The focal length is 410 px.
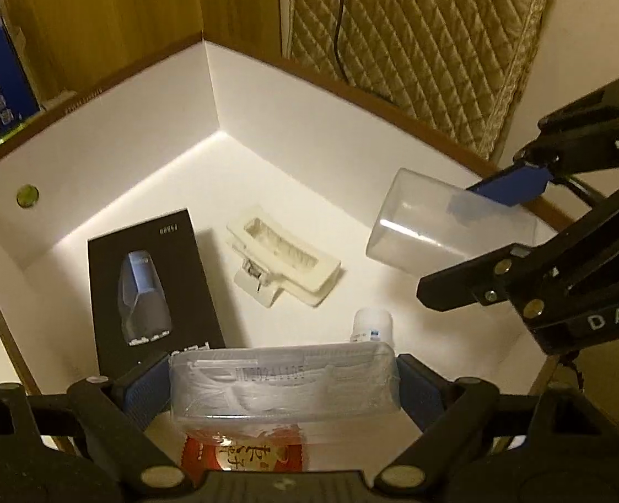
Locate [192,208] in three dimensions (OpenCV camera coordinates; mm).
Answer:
(-101, -38, 347)

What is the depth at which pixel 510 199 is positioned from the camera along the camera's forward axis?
0.18 meters

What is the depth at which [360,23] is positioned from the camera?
598 millimetres

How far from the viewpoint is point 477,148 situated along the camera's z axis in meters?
0.59

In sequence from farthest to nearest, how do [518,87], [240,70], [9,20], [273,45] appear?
[273,45] > [518,87] > [9,20] > [240,70]

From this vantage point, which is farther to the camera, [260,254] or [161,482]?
[260,254]

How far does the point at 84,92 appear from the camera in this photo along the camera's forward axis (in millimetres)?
267

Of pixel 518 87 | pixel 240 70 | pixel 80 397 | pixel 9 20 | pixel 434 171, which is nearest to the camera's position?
pixel 80 397

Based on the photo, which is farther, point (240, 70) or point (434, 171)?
point (240, 70)

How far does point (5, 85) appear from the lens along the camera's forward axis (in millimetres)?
245

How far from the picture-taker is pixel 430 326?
28.4cm

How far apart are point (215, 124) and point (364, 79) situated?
36.4cm

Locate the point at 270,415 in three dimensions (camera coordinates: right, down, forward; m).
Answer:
(-0.013, 0.055, 0.131)

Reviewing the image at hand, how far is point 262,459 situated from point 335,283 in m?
0.14

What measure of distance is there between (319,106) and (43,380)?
0.808 feet

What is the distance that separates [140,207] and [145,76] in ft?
0.38

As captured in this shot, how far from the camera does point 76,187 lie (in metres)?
0.31

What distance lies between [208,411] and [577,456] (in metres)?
0.11

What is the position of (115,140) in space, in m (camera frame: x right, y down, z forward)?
(-0.164, -0.095, 0.314)

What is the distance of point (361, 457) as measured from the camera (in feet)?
0.76

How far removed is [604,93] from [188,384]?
222mm

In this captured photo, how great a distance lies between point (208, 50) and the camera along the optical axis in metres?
0.33

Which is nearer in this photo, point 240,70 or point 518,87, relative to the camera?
point 240,70
